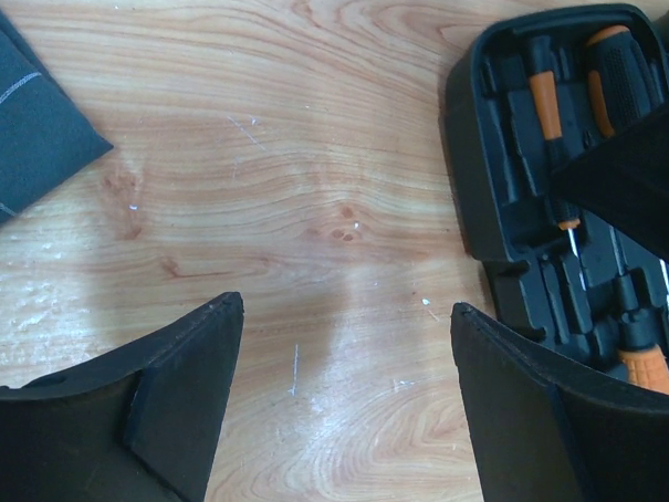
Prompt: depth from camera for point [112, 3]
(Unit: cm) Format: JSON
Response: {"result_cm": 16.5}

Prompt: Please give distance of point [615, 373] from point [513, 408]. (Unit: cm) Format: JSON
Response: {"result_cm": 16.8}

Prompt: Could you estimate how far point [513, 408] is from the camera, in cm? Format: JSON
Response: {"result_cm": 9.1}

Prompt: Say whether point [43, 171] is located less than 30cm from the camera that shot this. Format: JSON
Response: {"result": true}

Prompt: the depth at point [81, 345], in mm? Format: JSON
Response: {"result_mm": 156}

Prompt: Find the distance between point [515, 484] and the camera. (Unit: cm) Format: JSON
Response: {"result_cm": 8.9}

